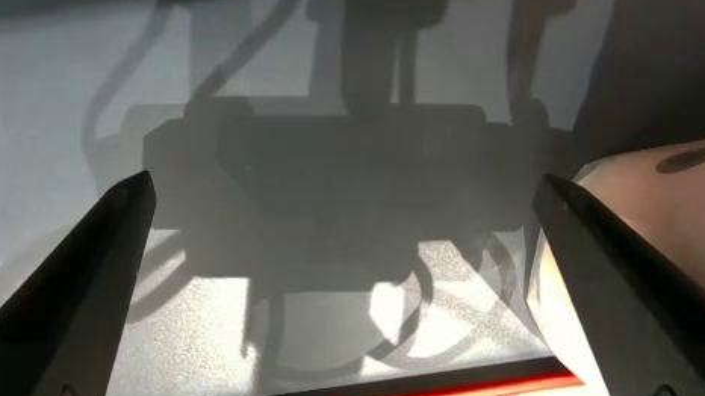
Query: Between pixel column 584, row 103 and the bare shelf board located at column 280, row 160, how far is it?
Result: 0.096 m or so.
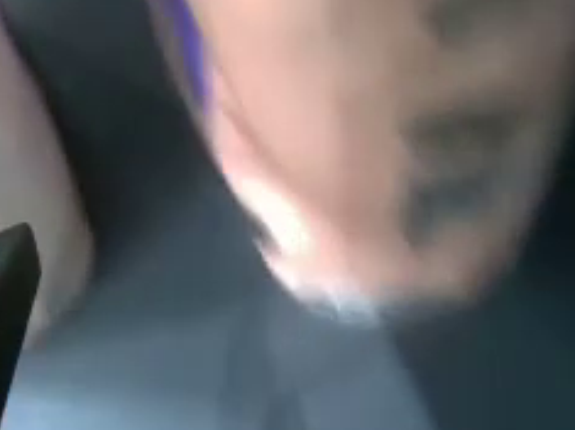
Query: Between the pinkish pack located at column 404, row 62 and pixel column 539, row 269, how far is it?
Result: 0.103 m or so.
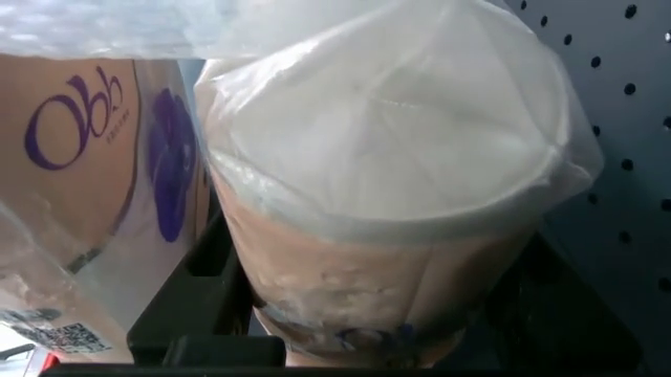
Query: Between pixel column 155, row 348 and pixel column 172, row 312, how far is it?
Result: 0.008 m or so.
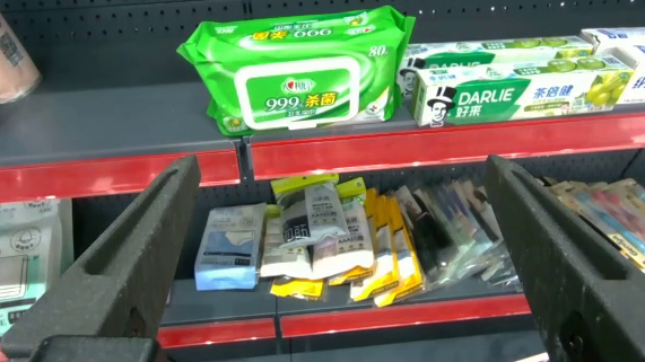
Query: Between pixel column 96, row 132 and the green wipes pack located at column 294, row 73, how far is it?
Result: 0.239 m or so.
